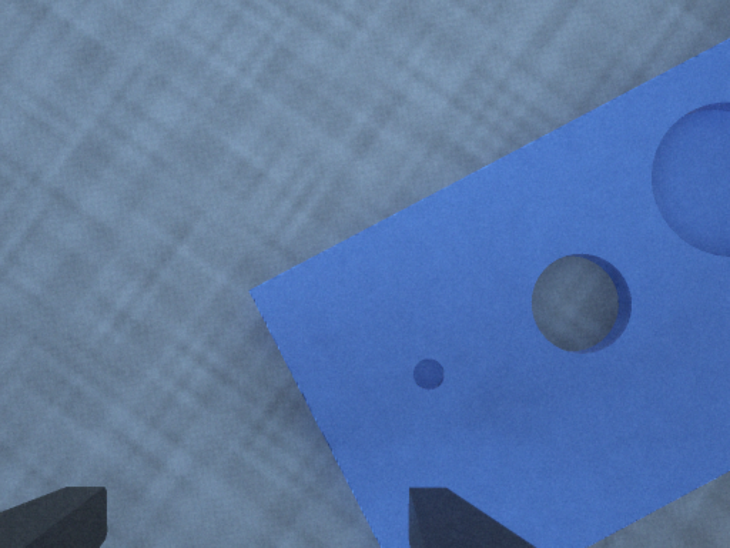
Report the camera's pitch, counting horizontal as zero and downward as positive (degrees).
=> 87
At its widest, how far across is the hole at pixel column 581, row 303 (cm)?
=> 3
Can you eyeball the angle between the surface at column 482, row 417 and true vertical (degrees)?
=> 90
